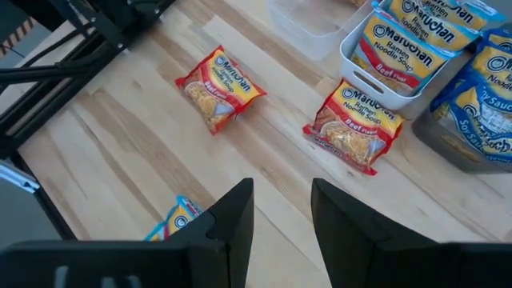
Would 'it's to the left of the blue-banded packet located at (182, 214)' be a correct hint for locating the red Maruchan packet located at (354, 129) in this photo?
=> No.
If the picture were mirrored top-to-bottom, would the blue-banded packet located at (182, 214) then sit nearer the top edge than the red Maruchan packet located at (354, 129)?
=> Yes.
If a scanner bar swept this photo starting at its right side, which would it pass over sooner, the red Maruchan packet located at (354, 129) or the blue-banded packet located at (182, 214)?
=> The red Maruchan packet.
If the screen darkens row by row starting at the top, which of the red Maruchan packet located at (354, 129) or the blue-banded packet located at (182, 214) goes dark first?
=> The red Maruchan packet.
